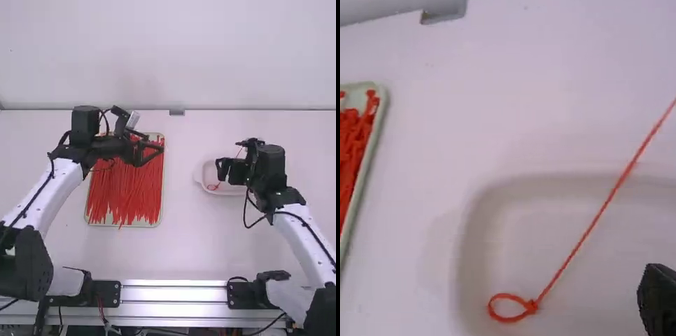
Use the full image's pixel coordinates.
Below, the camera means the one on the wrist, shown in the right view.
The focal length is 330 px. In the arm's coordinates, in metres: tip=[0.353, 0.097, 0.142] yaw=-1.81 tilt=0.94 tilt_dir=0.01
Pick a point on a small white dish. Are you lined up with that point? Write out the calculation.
Small white dish: at (472, 237)
Where the gripper would land if lowered vertically: (561, 308)
Offset right in the picture ≈ -0.060 m
Offset up in the picture ≈ 0.051 m
Picture right, in the arm's axes = (cos(yaw), sin(yaw)) = (cos(-1.81), sin(-1.81)) = (-0.237, -0.972)
Picture up, in the arm's axes = (-sin(yaw), cos(yaw)) = (0.972, -0.237)
Move = offset right × picture right + offset up × picture up = -0.060 × (-0.237, -0.972) + 0.051 × (0.972, -0.237) = (0.064, 0.046) m
Target = tip + move = (0.353, 0.097) + (0.064, 0.046) = (0.417, 0.143) m
Distance to move = √(0.064² + 0.046²) = 0.079 m
Lined up (within 0.02 m)? 0.079 ≥ 0.02, so no
